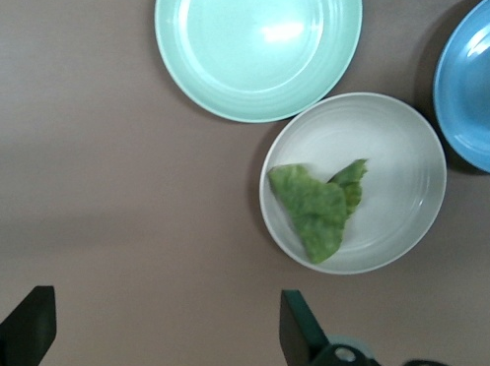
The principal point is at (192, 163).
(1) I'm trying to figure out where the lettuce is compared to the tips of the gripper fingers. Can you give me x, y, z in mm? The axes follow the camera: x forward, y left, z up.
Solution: 230, -142, 17
